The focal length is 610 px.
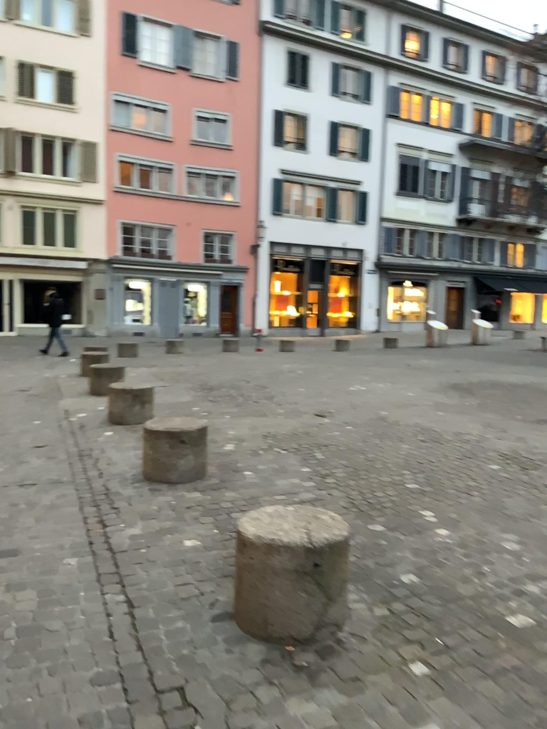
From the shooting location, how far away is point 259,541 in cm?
244

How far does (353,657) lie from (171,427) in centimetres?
250

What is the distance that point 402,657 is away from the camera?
2297mm

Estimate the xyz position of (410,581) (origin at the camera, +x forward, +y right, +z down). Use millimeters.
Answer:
(2908, 659, 1073)

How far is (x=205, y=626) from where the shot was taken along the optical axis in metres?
2.47

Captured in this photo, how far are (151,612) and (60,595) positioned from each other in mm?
439

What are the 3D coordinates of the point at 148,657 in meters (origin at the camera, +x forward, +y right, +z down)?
(2.27, -0.46, 1.13)

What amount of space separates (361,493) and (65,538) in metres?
1.95

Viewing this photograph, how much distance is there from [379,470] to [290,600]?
2.43 m

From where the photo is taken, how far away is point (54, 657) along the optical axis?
7.33 feet

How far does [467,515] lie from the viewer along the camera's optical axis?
3.81m

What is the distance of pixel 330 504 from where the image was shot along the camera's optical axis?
3992 millimetres

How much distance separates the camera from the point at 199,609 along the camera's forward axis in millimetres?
2607

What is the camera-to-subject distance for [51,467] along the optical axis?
14.5ft

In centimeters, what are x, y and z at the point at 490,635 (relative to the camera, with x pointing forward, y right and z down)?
(247, 88, 113)

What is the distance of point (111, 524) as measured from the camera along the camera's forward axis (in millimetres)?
3525

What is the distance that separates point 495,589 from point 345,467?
192 cm
